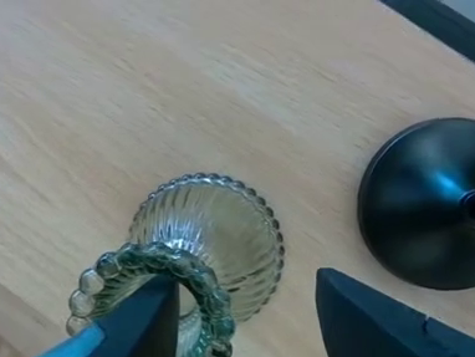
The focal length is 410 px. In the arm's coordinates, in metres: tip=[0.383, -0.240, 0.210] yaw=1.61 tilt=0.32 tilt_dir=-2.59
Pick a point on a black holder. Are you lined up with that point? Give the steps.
Black holder: pixel (449, 203)
Where the gripper would land: (266, 258)
Gap right in the image: about 0.066 m
Gap up in the image: about 0.022 m
Image right, in the arm's axes = (cos(yaw), sin(yaw)) = (cos(1.61), sin(1.61)) = (-0.039, 0.999)
Image up, in the arm's axes = (-sin(yaw), cos(yaw)) = (-0.999, -0.039)
Move = gap right * image right + gap up * image up = 0.066 * (-0.039, 0.999) + 0.022 * (-0.999, -0.039) = (-0.025, 0.065) m
Target = tip + move = (0.383, -0.240) + (-0.025, 0.065) = (0.358, -0.175) m
Length of the move = sqrt((-0.025)^2 + 0.065^2) = 0.070 m
Lined up (within 0.02 m)? 0.070 >= 0.02, so no
